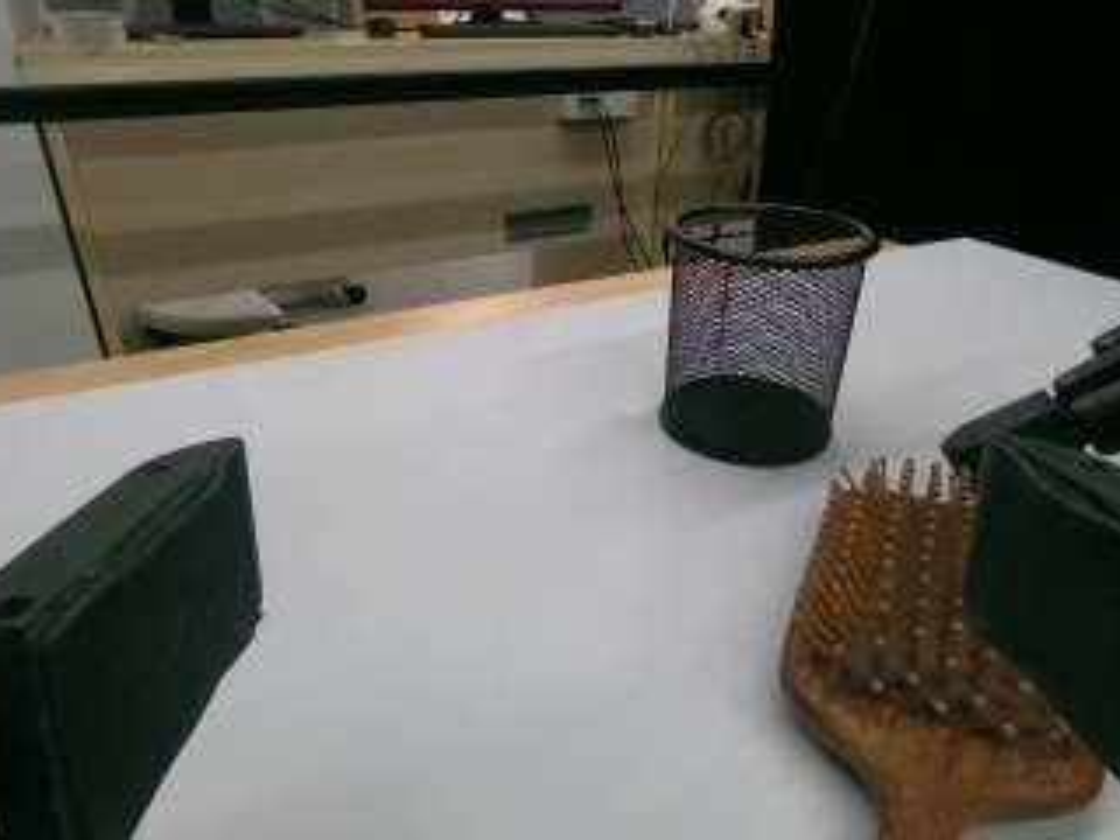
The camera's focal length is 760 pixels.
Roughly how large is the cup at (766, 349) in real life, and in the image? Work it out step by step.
Physical span ≈ 12.4 cm
Edge pixels: (760, 465), (775, 206)
Apparent span = √((775 − 760)² + (465 − 206)²) = 259 px
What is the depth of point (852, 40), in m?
1.280
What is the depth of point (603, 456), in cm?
34.8
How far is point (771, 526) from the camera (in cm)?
30.2
